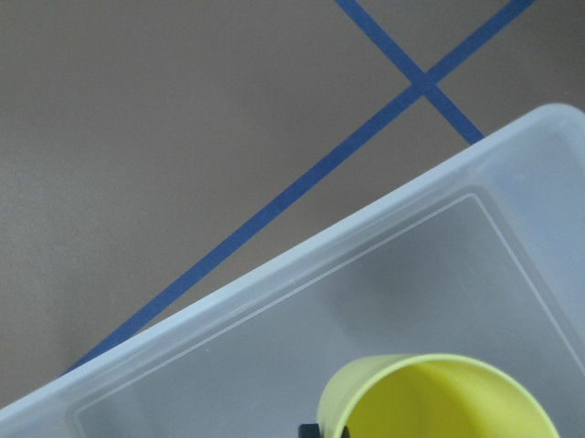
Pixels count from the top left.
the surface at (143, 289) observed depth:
10.8 inches
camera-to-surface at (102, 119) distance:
11.4 inches
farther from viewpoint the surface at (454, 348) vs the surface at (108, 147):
the surface at (108, 147)
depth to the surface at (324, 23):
10.9 inches
